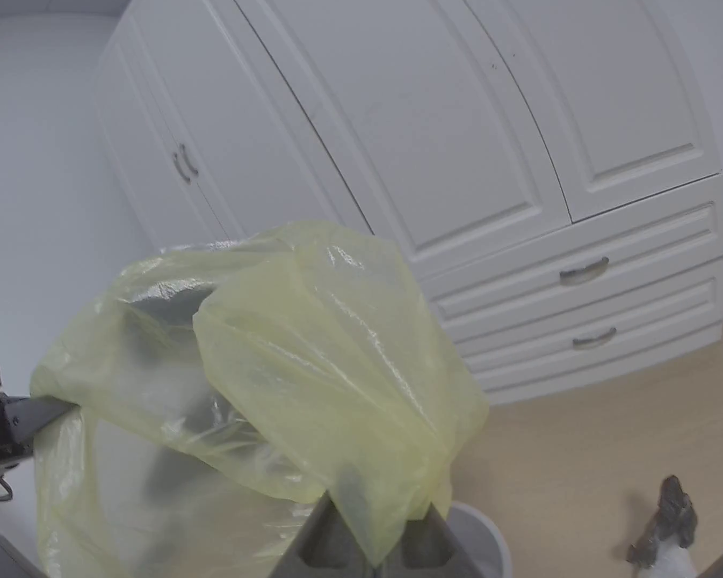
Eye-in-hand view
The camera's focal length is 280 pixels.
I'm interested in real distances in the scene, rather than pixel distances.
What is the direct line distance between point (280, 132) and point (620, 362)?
101.0 cm

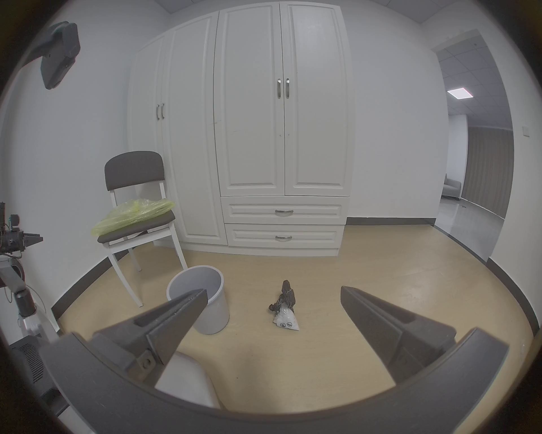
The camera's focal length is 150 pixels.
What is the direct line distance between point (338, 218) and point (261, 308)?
68.0 cm

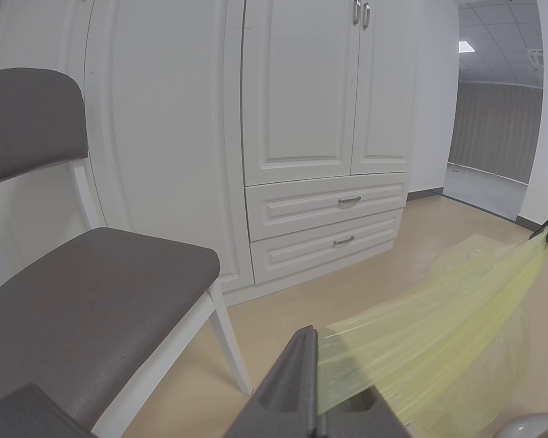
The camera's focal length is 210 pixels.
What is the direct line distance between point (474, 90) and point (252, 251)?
754.3 cm

